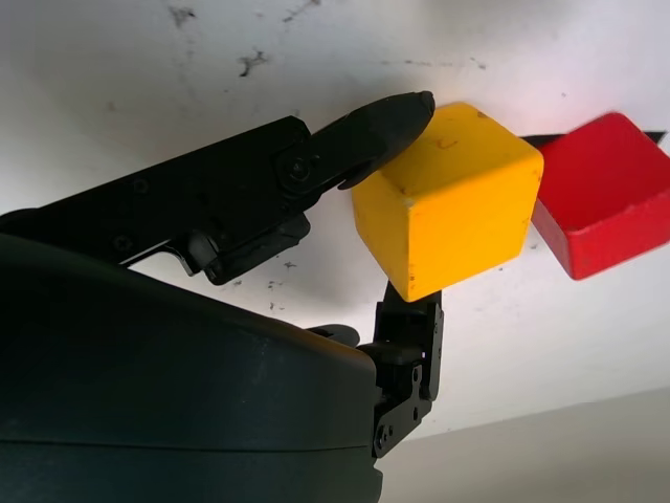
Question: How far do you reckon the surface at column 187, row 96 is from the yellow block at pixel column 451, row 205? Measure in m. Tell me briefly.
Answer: They're about 0.091 m apart.

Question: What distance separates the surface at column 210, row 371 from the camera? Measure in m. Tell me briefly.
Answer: That's 0.061 m.

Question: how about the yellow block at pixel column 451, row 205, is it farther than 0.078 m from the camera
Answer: yep

